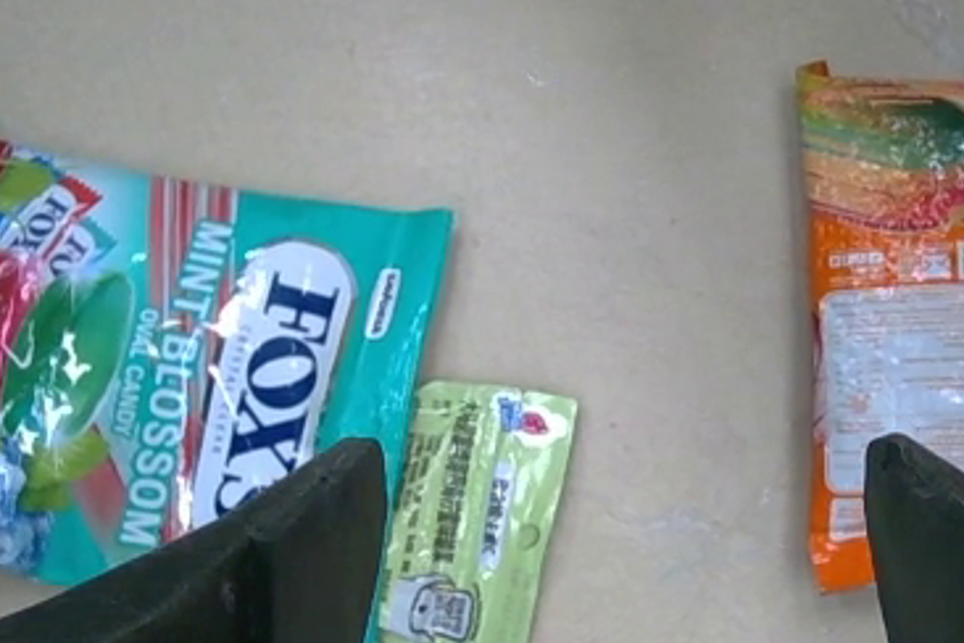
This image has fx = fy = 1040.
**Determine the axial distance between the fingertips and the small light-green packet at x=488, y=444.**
Roughly 94mm ahead of the tips.

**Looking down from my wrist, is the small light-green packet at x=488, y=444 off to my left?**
Yes.

